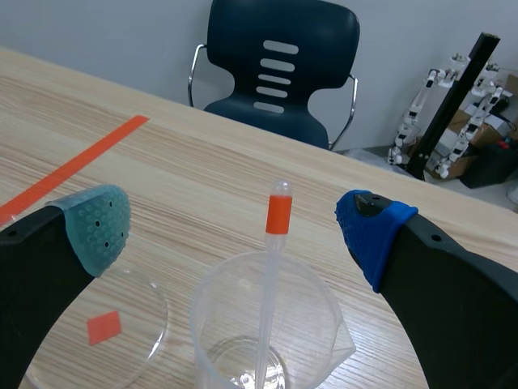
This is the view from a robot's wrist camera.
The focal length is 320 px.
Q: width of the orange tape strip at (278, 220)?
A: Approx. 1.2 cm.
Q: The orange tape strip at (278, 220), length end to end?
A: Approx. 2.1 cm.
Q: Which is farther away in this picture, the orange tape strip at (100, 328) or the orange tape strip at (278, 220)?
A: The orange tape strip at (100, 328).
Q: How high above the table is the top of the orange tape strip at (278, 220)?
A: Approx. 12.6 cm.
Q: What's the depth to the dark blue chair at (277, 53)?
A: Approx. 99.6 cm.
